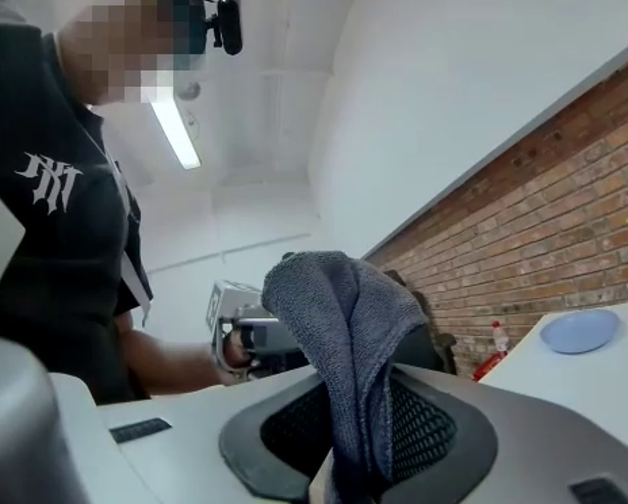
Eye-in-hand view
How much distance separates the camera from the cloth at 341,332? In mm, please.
Roughly 79 millimeters
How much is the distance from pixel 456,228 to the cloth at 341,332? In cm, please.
Roughly 112.4 centimeters
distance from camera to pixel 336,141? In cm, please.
Roughly 185.3 centimeters
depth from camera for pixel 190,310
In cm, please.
Roughly 234.9 centimeters
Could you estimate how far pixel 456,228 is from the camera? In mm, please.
Roughly 911 millimeters
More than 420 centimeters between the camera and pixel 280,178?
No
